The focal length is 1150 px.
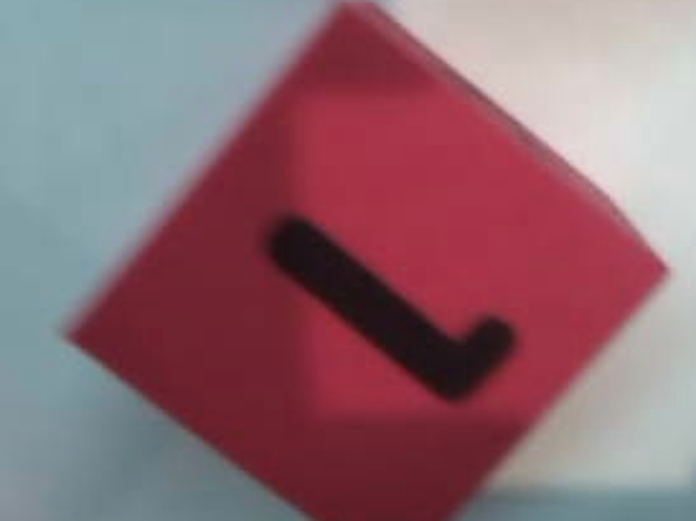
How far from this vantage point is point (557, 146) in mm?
181

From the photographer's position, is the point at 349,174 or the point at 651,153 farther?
the point at 651,153

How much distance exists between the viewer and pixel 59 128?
18.8cm

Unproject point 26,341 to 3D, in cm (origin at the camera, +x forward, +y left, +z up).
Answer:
(19.6, 5.2, -1.3)

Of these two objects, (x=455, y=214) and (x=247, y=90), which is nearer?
(x=455, y=214)

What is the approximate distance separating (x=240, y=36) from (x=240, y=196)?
5.4 cm

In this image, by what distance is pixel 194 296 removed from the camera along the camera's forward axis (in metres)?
0.139

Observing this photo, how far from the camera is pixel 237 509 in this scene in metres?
0.199

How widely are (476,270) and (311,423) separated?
0.089 ft

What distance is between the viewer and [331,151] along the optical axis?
0.135 metres

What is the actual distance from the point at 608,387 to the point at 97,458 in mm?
86

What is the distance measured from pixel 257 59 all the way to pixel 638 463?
3.59 inches

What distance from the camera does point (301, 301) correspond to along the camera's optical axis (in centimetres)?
13.8

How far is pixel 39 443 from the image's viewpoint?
0.654 ft

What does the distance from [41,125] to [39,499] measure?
0.062 meters

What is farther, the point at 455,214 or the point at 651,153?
the point at 651,153

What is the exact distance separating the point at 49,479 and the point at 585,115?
0.351ft

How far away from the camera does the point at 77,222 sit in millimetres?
191

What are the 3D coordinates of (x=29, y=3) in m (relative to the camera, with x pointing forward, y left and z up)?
(0.185, 0.049, 0.040)

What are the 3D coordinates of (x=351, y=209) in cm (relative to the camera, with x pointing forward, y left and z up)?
(13.6, 0.0, 0.6)

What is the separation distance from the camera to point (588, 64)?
178mm
